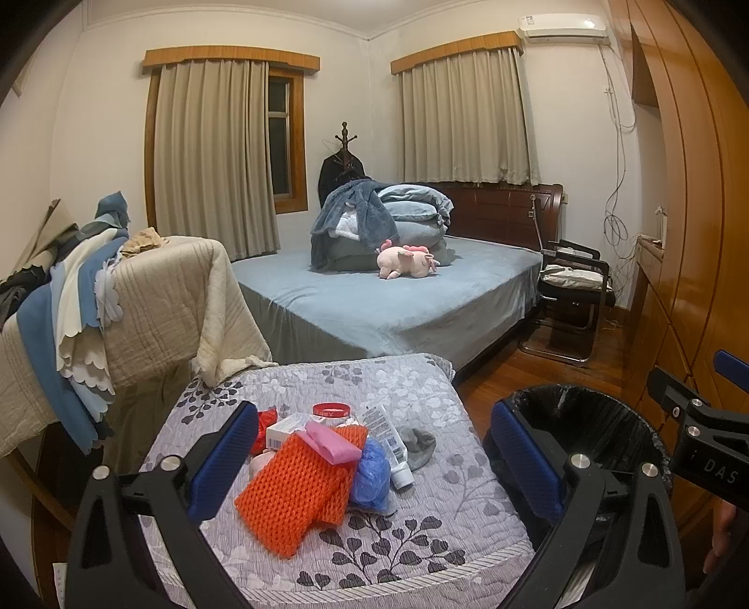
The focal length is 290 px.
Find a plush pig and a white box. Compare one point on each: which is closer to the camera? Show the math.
Plush pig: pixel (393, 261), depth ≈ 141.7 cm
White box: pixel (276, 434), depth ≈ 35.2 cm
Comparison: 35.2 < 141.7
Closer to the camera: white box
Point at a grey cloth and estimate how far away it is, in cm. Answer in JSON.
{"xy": [420, 442], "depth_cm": 38.3}
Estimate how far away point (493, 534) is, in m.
0.251
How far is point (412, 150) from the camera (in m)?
2.695
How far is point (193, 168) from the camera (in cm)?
185.1
